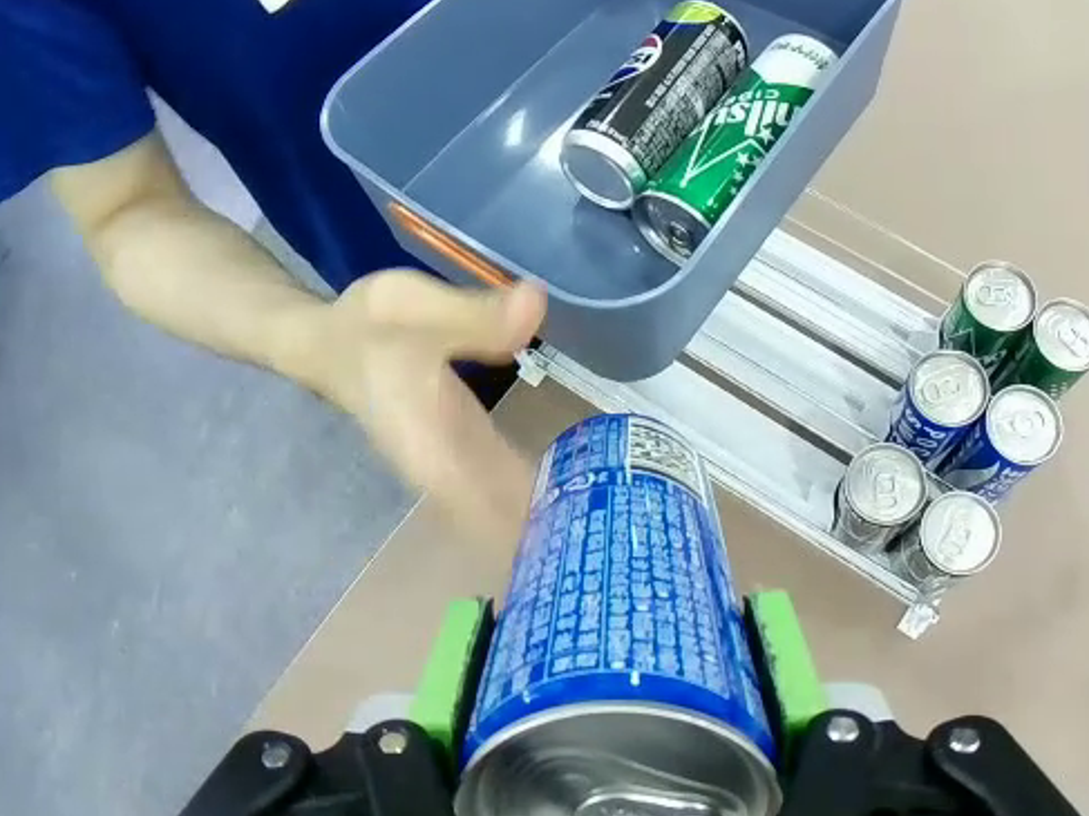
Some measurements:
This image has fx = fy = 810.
depth to the green can seen at 743,110:
39.0 centimetres
Distance (the black can seen at 654,63, the green can seen at 743,110):
5.4 centimetres
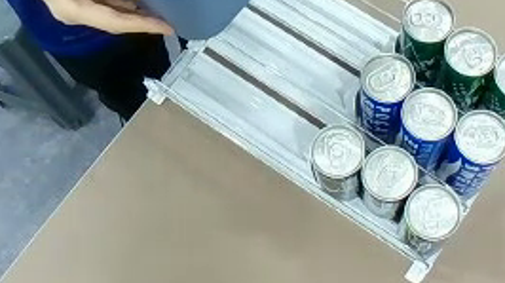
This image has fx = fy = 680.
depth to the cans:
60.9 centimetres
